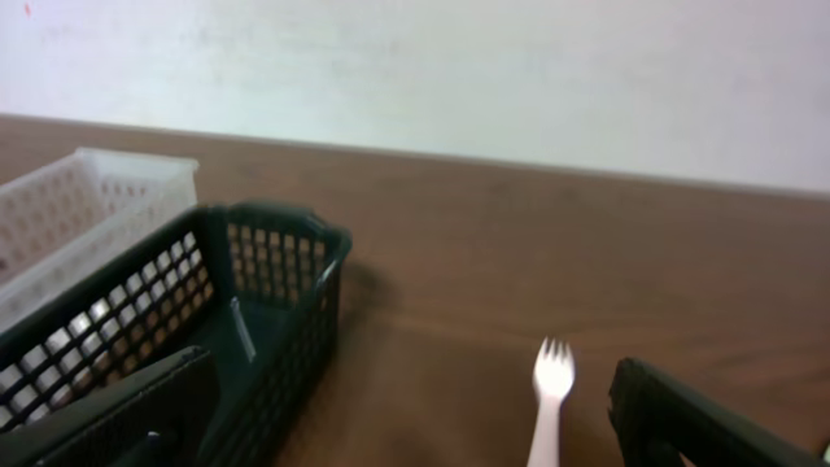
(1) If I tell the robot to shift its gripper rightward in the camera frame, will that help it reach the fork at (x=554, y=358)?
Solution: yes
(2) Pushing it away from the image centre, which direction does the white basket at (x=87, y=205) go: right or left?
Solution: left
